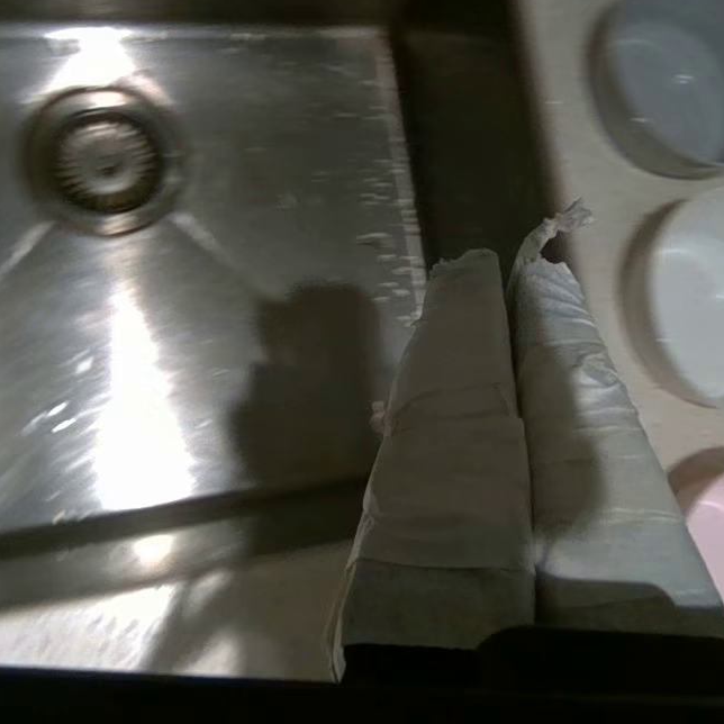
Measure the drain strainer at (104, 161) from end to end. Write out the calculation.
Actual span ≈ 11.0 cm
Edges: (27, 161), (178, 161)
Apparent span = 178 − 27 = 151 px
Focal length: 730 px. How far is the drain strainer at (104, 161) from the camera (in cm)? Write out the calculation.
Distance from the camera = focal length × actual span / apparent span = 730 × 11.0 / 151 = 53.2 cm
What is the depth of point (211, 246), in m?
0.56
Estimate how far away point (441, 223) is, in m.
0.58
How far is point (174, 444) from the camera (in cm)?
51.9
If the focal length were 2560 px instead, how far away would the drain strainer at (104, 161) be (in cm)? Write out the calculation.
Distance from the camera = focal length × actual span / apparent span = 2560 × 11.0 / 151 = 186.5 cm
